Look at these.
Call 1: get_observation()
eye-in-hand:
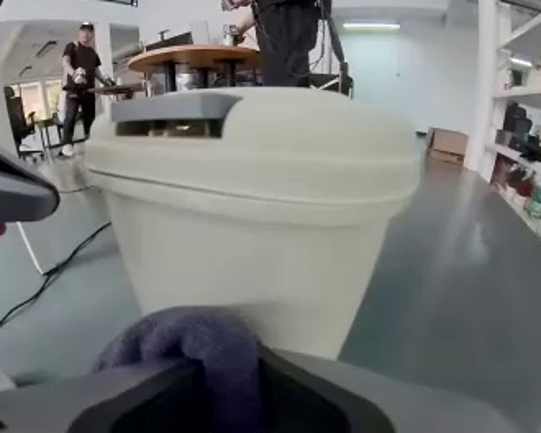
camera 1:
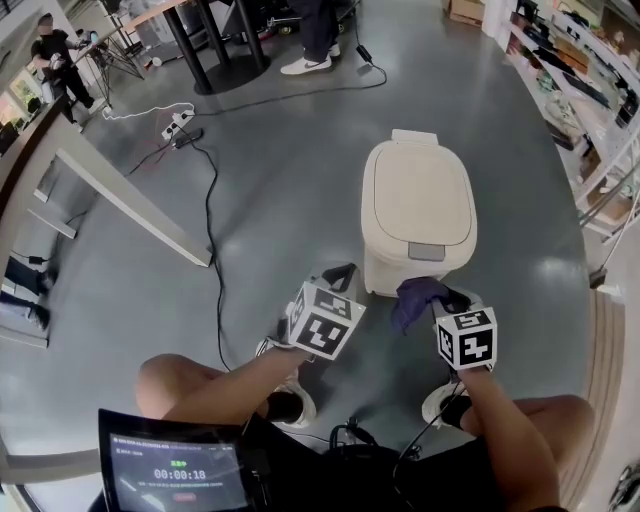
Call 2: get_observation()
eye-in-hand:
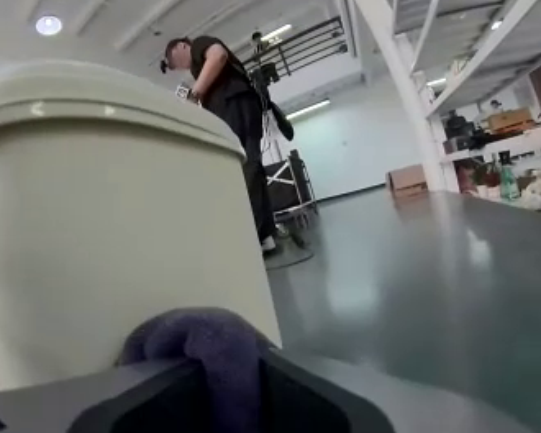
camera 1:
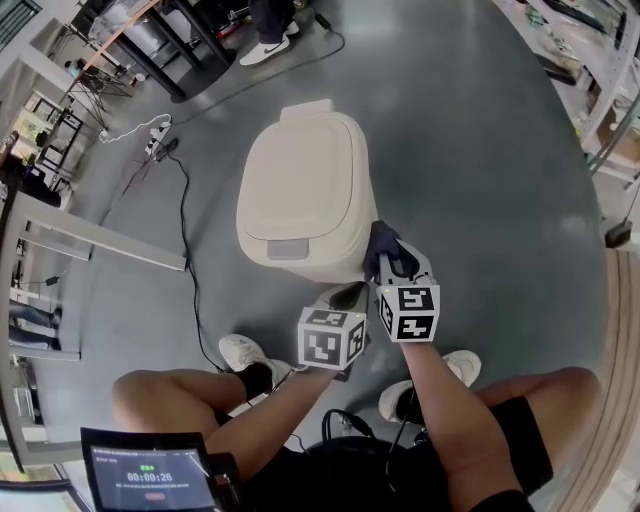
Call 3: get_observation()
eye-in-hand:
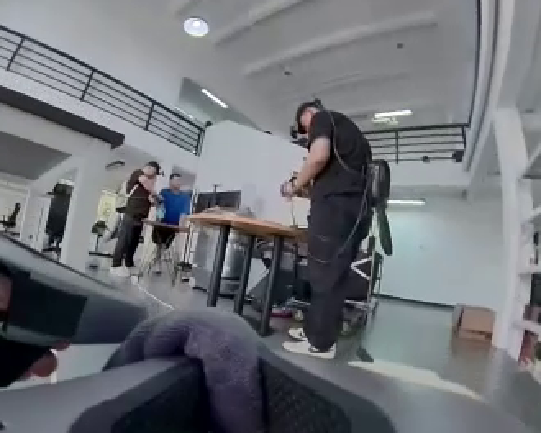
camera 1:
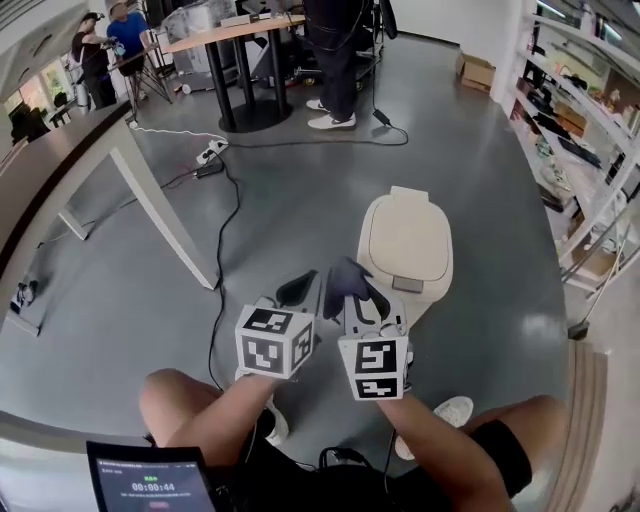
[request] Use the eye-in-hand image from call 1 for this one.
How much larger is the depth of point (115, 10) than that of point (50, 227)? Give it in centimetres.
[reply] Just about 286.1 cm.
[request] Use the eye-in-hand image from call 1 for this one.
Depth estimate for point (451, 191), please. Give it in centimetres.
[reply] Point (451, 191) sits about 144.6 cm away.
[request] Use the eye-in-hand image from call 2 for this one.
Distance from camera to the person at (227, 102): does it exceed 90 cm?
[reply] yep
